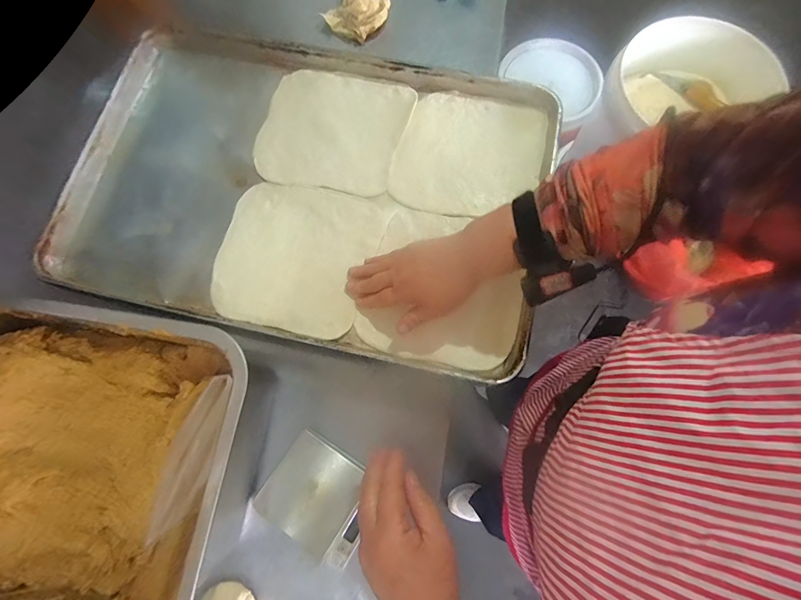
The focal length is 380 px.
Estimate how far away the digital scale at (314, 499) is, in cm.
42.5
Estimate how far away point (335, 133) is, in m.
0.51
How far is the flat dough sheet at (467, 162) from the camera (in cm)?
50.3
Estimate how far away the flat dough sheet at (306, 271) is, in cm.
47.0
